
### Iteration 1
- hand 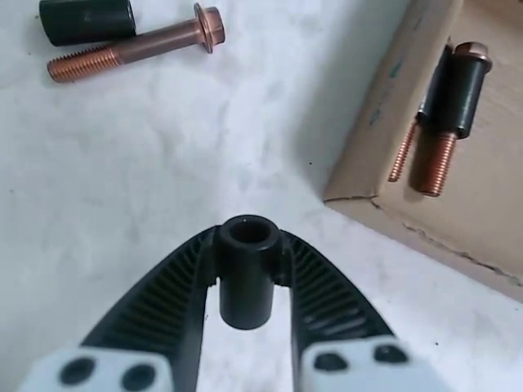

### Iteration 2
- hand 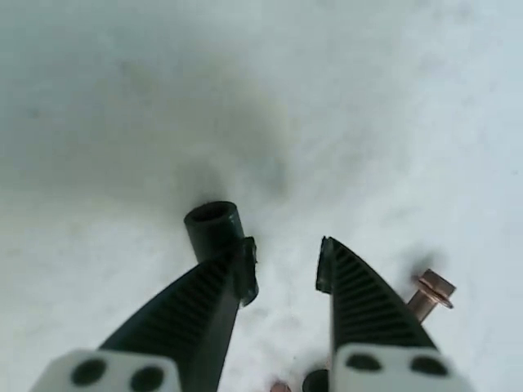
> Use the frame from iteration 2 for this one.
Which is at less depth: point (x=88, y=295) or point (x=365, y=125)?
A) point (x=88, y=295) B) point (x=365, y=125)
A) point (x=88, y=295)
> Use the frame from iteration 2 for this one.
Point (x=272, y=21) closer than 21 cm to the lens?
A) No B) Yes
B) Yes
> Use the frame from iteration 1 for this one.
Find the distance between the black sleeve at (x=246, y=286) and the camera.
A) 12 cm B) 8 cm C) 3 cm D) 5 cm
A) 12 cm
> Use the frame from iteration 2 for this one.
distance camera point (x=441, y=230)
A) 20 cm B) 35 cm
A) 20 cm
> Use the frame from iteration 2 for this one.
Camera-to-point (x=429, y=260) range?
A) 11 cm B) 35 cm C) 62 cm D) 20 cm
D) 20 cm
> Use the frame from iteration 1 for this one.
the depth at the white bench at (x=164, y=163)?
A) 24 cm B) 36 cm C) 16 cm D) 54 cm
C) 16 cm
